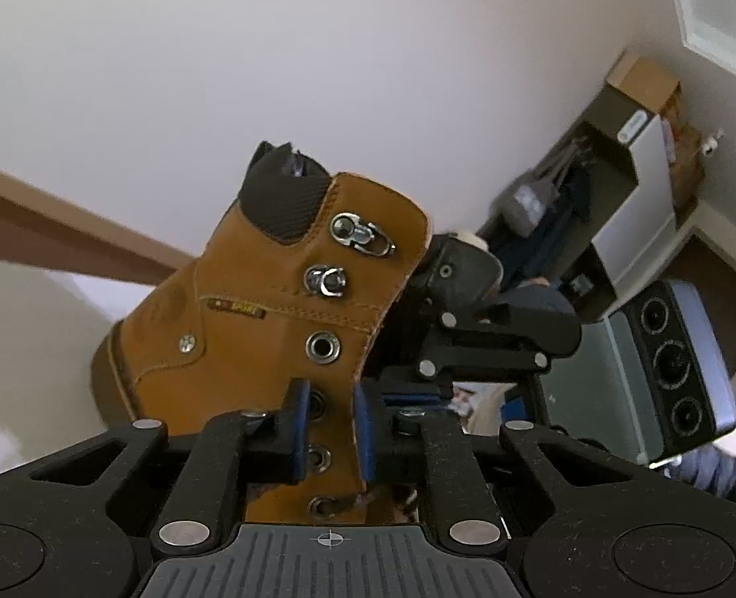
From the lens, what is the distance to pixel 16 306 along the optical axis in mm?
236

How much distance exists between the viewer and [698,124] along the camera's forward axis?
2375mm

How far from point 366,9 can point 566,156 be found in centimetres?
141.9

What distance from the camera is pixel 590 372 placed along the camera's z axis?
0.248m

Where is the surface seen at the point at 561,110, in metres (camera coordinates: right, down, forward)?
(0.990, -0.929, 2.233)

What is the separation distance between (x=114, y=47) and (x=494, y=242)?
1993 mm

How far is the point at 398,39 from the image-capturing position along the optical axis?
1.561 m

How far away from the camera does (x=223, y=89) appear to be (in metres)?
1.398

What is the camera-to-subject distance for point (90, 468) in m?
0.076

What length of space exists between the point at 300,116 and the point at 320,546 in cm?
168.8

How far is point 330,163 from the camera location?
1795mm

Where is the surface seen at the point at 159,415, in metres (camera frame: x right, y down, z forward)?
(-0.091, 0.053, 0.202)

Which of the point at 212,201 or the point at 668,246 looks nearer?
the point at 212,201

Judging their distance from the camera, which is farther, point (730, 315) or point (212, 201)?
point (730, 315)

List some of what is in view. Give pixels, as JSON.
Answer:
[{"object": "tan lace-up boot", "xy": [229, 336]}]

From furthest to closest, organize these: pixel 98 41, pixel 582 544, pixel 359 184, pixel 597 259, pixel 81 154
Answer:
pixel 597 259 → pixel 81 154 → pixel 98 41 → pixel 359 184 → pixel 582 544

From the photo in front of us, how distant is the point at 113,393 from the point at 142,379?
3.0cm

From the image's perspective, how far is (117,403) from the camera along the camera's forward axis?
0.220 meters
